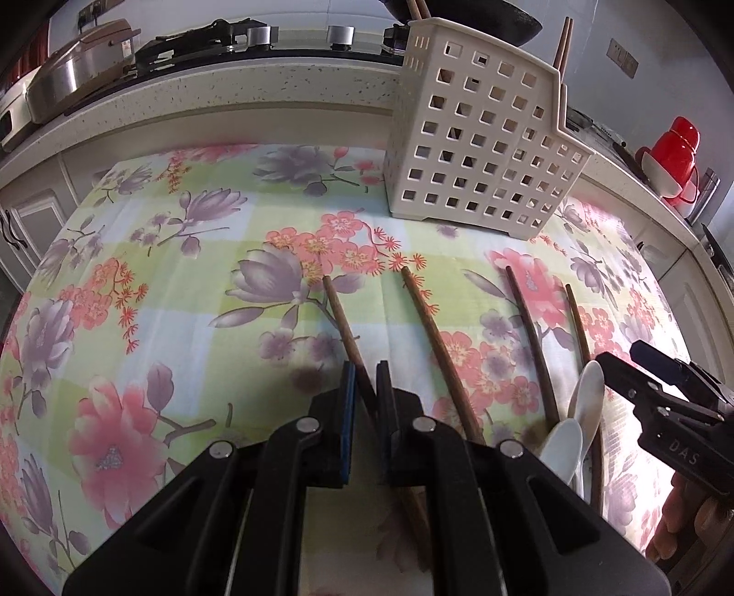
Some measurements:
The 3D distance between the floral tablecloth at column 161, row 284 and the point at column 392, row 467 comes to 16.6 cm.
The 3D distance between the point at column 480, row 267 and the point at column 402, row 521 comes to 16.9 cm.
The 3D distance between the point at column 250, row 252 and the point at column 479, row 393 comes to 15.9 cm.
